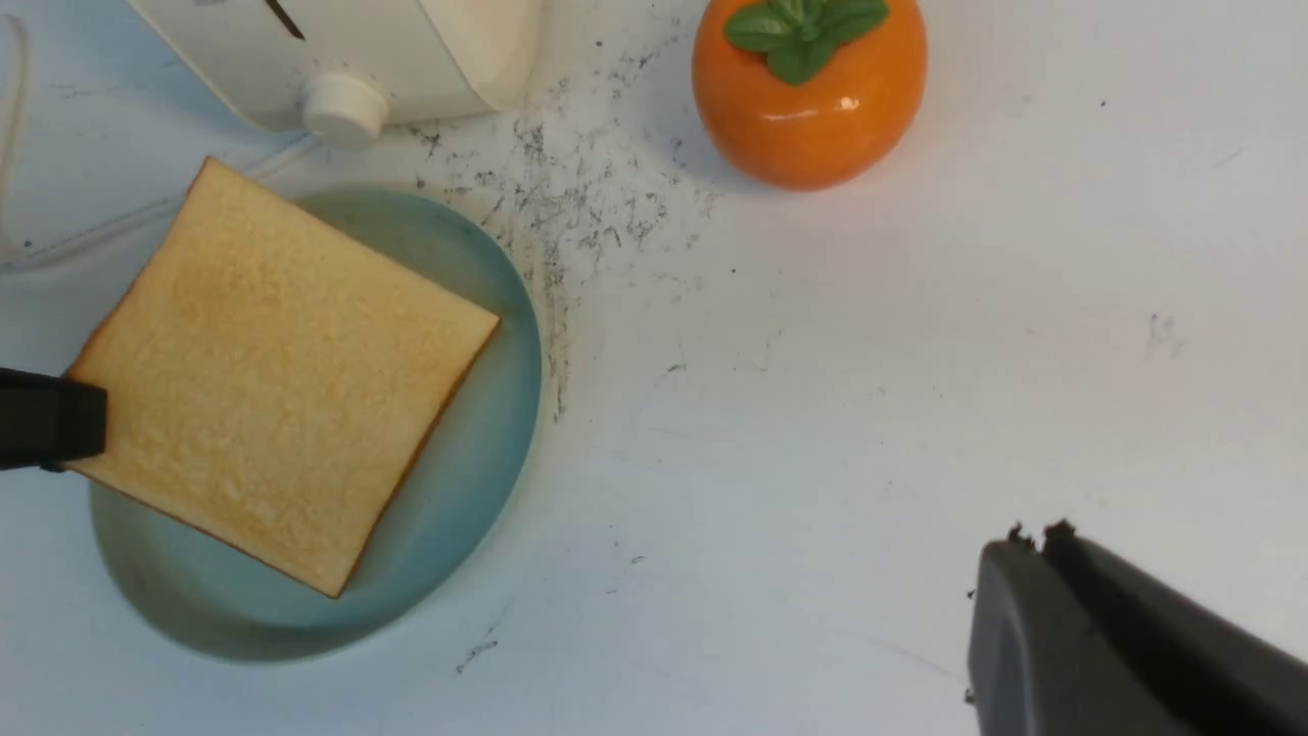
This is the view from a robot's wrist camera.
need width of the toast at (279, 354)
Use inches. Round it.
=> 5 in.
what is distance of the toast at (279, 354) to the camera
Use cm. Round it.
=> 34 cm.
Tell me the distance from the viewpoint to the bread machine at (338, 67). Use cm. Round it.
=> 36 cm.
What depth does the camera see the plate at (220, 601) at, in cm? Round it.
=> 36 cm.
